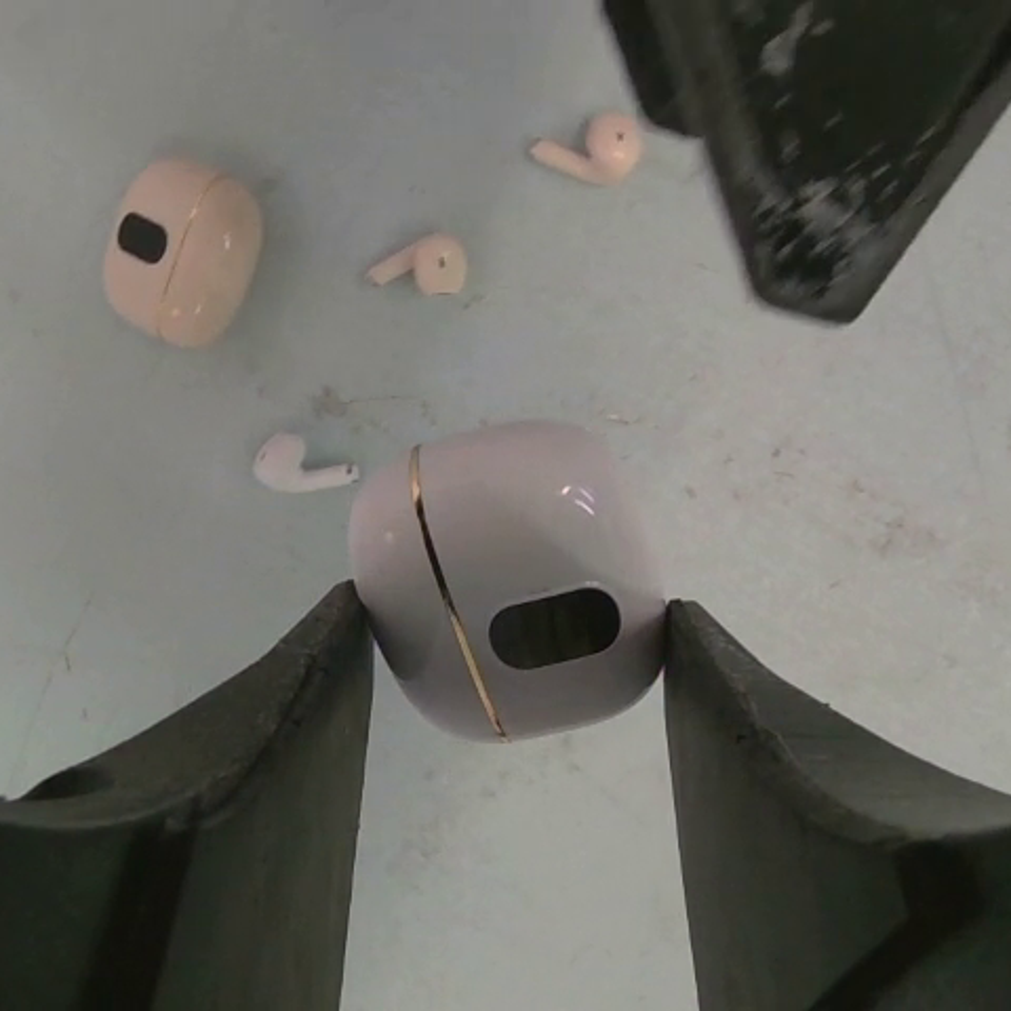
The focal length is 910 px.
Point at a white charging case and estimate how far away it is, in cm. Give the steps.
Pixel: (500, 559)
Opposite edges: (372, 627), (643, 540)
Size in the image = √((643 - 372)² + (627 - 540)²) = 285 px
True size ≈ 4.1 cm
Depth = focal length × true size / size in the image = 910 × 4.1 / 285 = 13.1 cm
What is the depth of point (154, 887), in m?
0.06
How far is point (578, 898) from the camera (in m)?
0.27
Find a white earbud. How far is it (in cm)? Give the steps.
Pixel: (276, 468)
Opposite edges: (262, 450), (333, 487)
Size in the image = √((333 - 262)² + (487 - 450)²) = 80 px
True size ≈ 2.4 cm
Depth = focal length × true size / size in the image = 910 × 2.4 / 80 = 27.3 cm
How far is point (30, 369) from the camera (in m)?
0.31
